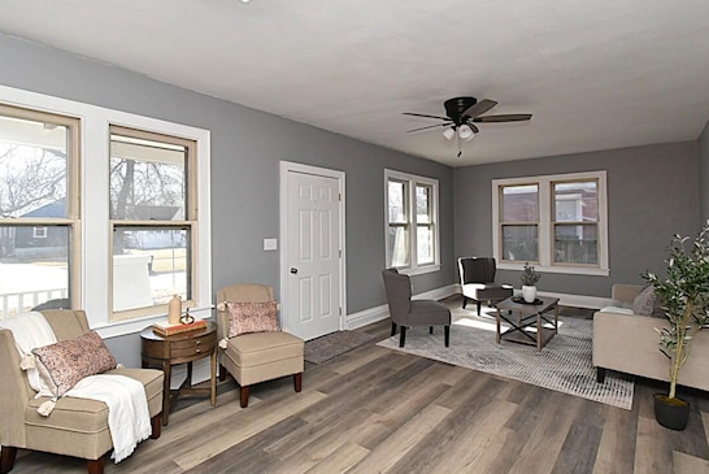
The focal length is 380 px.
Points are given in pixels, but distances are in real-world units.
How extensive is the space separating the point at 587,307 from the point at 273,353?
5.63 metres

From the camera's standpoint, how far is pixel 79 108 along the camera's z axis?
2.69m

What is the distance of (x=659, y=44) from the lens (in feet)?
8.59

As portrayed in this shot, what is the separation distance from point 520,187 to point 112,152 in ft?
21.5

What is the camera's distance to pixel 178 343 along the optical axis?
2743 millimetres

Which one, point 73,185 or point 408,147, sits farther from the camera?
point 408,147

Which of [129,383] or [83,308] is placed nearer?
[129,383]

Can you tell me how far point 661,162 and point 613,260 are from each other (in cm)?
164

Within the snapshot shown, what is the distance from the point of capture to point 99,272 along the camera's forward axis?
284 centimetres

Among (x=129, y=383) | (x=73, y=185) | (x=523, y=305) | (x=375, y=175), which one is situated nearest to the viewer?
(x=129, y=383)

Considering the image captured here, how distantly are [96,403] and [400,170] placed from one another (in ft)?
16.7

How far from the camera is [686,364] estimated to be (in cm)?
298

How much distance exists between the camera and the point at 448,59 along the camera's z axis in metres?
2.81

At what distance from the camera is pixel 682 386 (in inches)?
125

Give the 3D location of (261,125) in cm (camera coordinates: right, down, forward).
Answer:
(-101, -121, 402)

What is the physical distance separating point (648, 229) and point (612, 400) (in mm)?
4098

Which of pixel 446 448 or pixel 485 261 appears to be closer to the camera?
pixel 446 448

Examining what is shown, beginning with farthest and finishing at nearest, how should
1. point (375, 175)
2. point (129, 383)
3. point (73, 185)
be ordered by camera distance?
1. point (375, 175)
2. point (73, 185)
3. point (129, 383)

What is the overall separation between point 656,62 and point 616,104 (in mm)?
1094

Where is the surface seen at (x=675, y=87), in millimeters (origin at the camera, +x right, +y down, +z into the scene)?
(2934, -1370, 3470)

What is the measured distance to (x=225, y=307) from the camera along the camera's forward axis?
3.36 meters

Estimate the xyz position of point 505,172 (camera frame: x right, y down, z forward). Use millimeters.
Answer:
(2864, -1242, 7202)

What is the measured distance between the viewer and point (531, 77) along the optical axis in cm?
316
